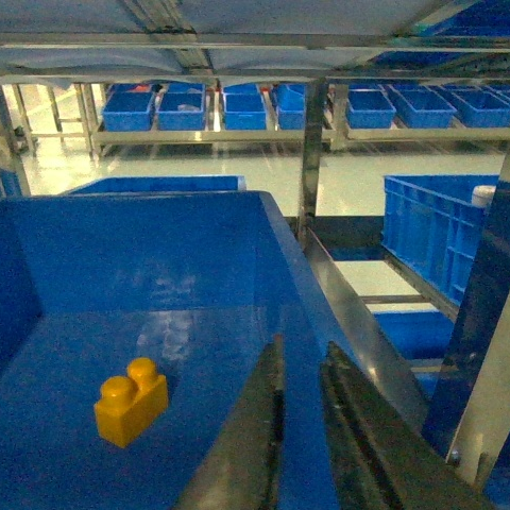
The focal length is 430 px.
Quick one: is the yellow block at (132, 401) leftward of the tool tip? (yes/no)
Yes
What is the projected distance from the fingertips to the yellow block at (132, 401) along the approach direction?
Approximately 18.8 cm
